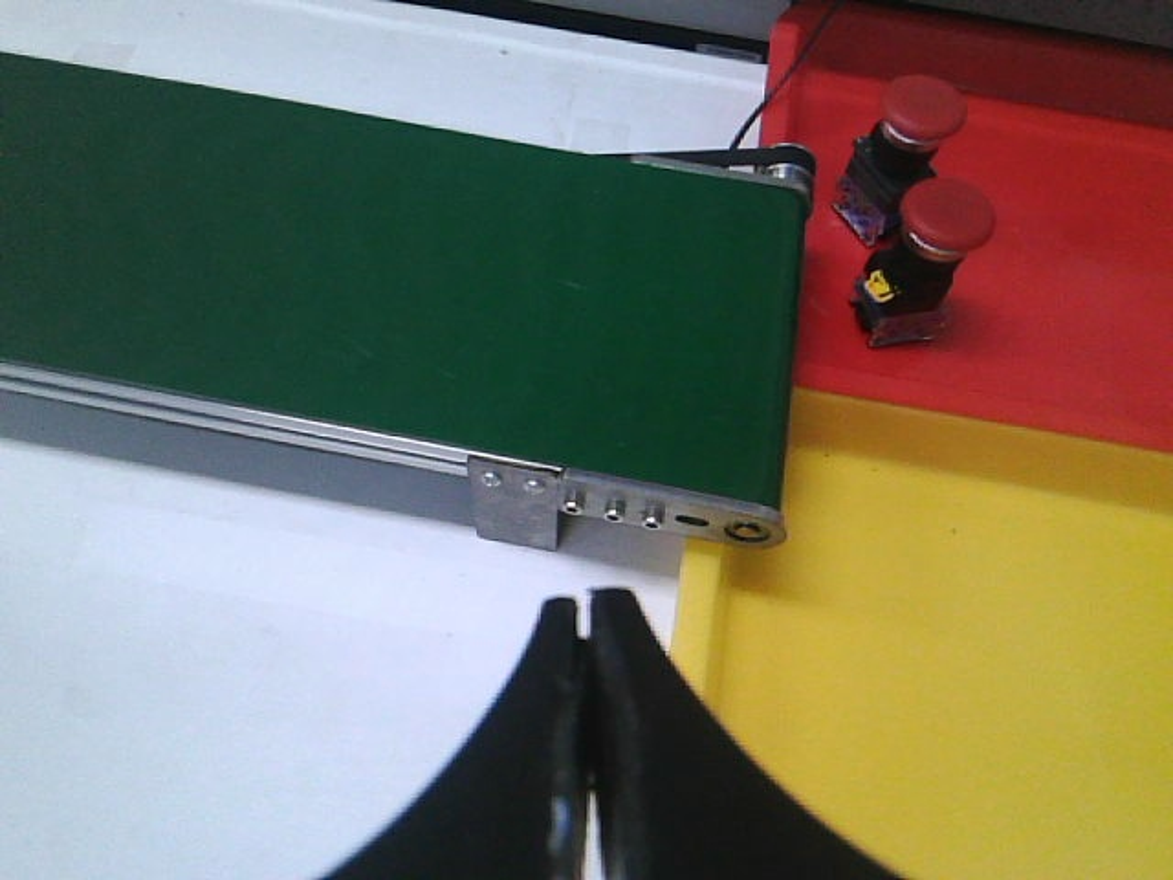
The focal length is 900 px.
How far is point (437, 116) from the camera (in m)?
0.492
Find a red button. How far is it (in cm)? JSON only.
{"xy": [922, 105], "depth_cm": 40.4}
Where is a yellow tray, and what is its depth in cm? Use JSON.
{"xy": [942, 664], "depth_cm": 35.6}
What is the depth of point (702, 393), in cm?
33.3
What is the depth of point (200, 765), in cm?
32.8
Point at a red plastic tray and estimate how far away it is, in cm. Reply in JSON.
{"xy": [1056, 343], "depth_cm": 43.6}
